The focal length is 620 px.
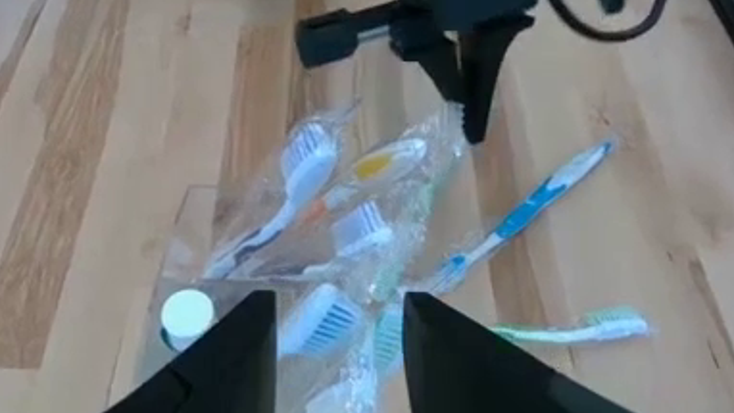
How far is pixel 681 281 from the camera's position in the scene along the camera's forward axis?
404 millimetres

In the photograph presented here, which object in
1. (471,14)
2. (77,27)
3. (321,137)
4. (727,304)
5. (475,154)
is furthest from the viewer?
(77,27)

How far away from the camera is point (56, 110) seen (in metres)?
0.436

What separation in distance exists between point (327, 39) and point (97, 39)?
0.250 meters

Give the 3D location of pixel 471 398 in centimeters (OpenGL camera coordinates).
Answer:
(1.2, -2.3, -7.6)

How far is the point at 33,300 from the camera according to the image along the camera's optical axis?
1.144 feet

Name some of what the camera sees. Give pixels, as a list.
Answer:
- holder (300, 254)

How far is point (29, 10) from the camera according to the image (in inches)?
19.58

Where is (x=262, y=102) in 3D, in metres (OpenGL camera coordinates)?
(-0.079, 0.077, -0.459)

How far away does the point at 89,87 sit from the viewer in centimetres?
45.2

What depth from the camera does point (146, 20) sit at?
1.650 ft

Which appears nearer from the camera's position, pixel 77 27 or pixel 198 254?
pixel 198 254

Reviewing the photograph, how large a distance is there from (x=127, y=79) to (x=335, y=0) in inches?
7.44

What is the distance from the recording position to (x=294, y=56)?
491mm

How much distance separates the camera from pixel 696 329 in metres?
0.386

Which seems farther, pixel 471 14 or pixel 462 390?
pixel 471 14

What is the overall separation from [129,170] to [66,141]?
5.6 centimetres

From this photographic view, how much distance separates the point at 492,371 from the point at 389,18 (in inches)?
11.93
